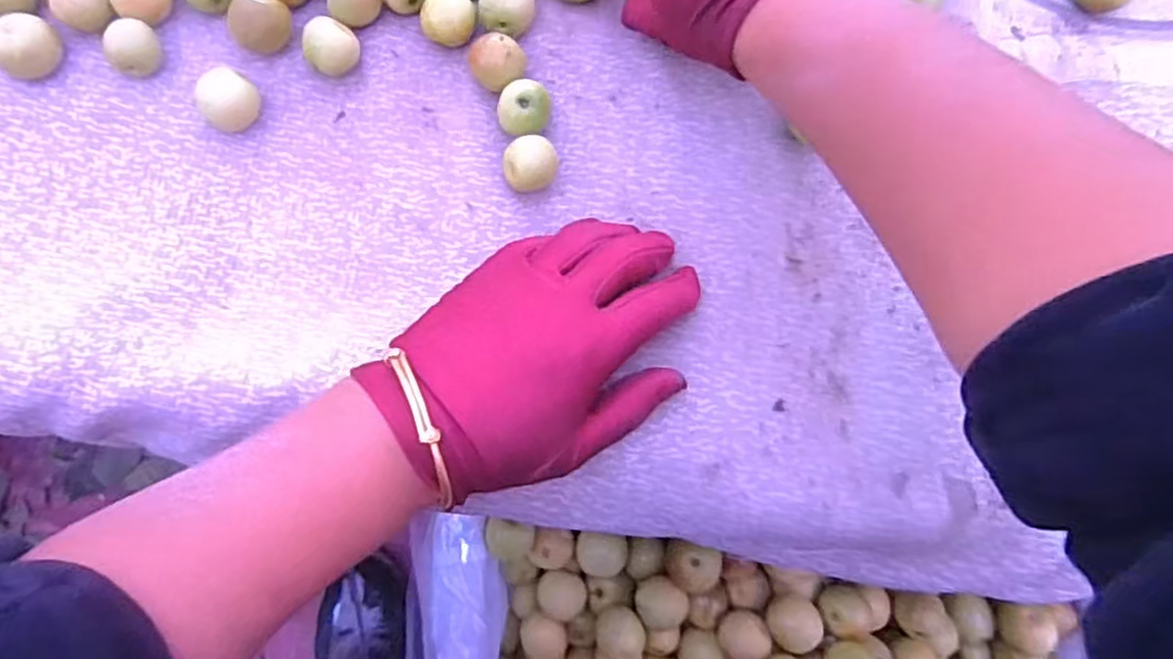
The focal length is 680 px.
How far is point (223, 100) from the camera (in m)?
0.354
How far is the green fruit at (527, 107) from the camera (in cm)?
35.5
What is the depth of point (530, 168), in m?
0.337
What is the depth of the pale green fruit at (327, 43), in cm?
36.8
